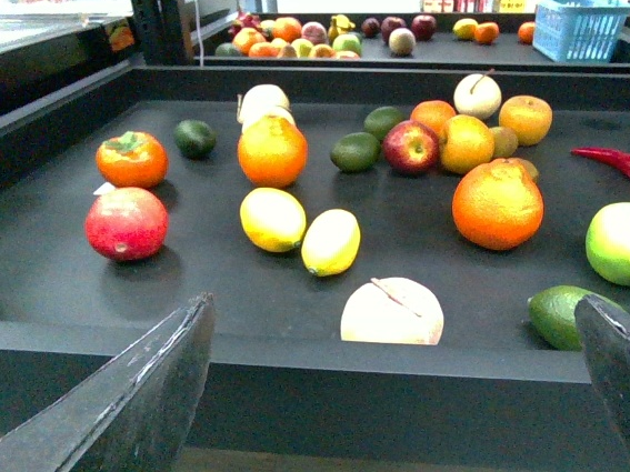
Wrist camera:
> Considering the location of the slim lemon located at (331, 242), what displacement along the camera's left/right, up/down and forward/back would the plump lemon located at (272, 220) need to reach it?
Right: 66 mm, then down: 22 mm, then back: 28 mm.
> Do you think the slim lemon located at (331, 242) is narrow enough for the gripper fingers if they open to 100 mm? True or false?
True.
